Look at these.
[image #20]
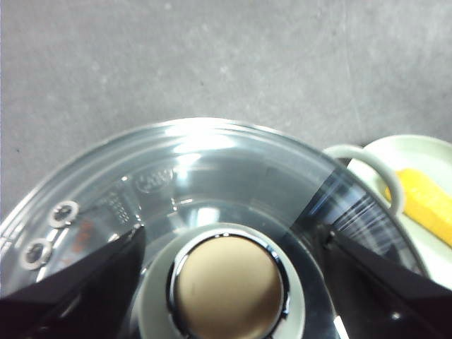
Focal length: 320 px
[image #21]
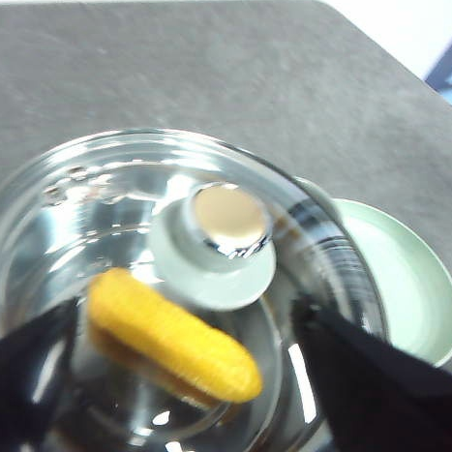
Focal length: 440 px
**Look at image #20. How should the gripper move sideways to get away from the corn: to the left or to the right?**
left

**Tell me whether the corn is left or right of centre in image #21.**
left

